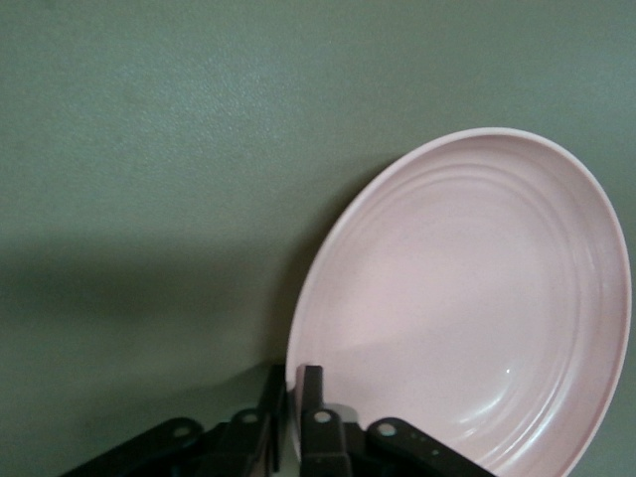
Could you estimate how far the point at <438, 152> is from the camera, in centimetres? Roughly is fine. Maybe 16cm.
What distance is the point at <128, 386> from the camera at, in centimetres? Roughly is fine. The camera is 14cm from the point at <128, 386>.
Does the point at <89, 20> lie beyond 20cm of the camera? no
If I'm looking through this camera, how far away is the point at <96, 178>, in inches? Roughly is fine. Estimated at 5in.
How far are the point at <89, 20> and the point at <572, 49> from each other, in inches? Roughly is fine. ~9in
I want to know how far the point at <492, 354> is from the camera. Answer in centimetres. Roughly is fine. Its depth is about 20cm.
